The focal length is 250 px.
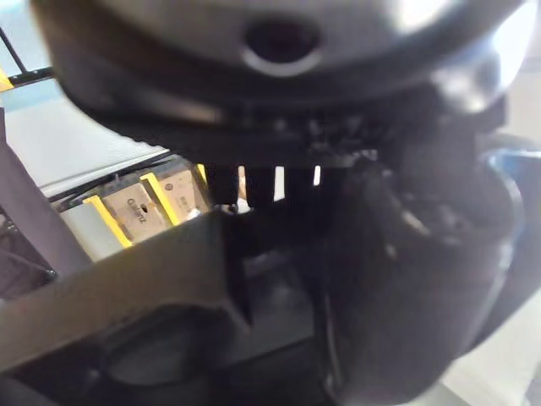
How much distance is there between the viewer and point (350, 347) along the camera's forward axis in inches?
2.55

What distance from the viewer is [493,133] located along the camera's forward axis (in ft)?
0.160

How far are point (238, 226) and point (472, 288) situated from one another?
6.1 centimetres

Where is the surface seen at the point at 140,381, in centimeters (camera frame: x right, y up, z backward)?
(-4.3, -5.0, -7.7)

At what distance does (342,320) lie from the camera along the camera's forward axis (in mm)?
65

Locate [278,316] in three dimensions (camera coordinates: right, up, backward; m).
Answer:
(-0.001, -0.031, -0.078)

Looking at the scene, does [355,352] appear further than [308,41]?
Yes

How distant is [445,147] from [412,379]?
0.179 feet

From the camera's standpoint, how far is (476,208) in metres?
0.044

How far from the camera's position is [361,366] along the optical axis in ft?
0.214

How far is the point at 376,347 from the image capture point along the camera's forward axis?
6.0cm

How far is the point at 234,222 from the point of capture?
0.082 meters

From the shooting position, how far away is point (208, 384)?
8.5cm

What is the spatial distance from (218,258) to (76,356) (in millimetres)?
45

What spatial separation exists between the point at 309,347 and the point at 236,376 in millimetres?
29

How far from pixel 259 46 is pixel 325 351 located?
0.244 feet

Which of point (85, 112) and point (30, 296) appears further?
point (30, 296)

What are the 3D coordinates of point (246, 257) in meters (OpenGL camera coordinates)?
(-0.011, -0.012, -0.076)

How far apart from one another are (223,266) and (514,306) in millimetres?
90

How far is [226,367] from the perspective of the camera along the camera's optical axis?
83 mm
